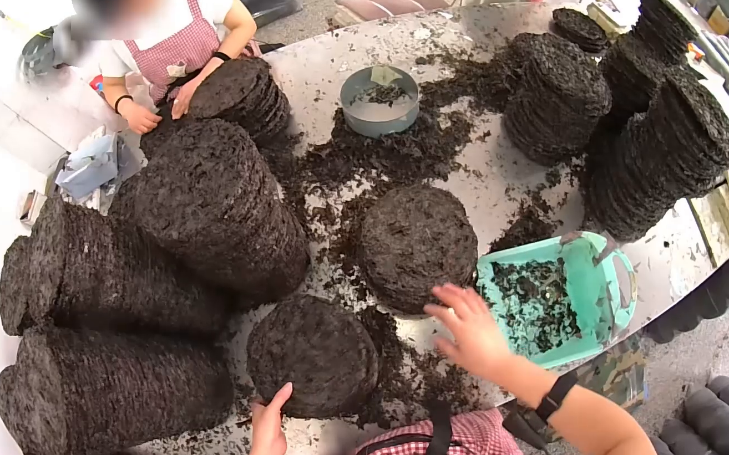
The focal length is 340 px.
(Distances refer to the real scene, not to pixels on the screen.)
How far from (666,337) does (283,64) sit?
189.0 centimetres

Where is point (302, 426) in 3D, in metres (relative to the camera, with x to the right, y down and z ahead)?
(-0.129, 0.409, 0.609)

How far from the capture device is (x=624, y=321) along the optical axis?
48.3 centimetres

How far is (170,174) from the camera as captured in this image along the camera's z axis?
44.0cm

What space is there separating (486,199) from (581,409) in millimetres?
522

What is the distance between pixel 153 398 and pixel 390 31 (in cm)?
111.6

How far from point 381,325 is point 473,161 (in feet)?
1.45

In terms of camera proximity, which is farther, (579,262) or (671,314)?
(671,314)

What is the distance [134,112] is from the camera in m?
0.80

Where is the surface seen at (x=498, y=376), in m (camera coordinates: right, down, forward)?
(0.180, 0.194, 0.396)

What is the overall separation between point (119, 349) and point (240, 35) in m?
0.91

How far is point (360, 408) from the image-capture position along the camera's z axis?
0.61 m

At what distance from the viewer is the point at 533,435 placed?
1.117 feet

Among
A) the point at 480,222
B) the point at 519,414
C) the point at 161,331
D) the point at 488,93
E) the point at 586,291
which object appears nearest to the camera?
the point at 519,414

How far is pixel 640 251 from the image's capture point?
0.66 m

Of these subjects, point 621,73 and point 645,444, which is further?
point 621,73

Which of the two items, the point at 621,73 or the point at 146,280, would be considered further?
the point at 621,73

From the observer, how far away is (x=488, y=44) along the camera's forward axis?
902 millimetres

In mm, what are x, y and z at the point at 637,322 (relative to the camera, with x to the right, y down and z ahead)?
(665, 207, 605)

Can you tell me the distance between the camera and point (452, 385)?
24.26 inches

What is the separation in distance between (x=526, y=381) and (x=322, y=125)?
739mm

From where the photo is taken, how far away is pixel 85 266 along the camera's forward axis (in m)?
0.37

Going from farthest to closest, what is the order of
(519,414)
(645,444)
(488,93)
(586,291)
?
1. (488,93)
2. (586,291)
3. (519,414)
4. (645,444)
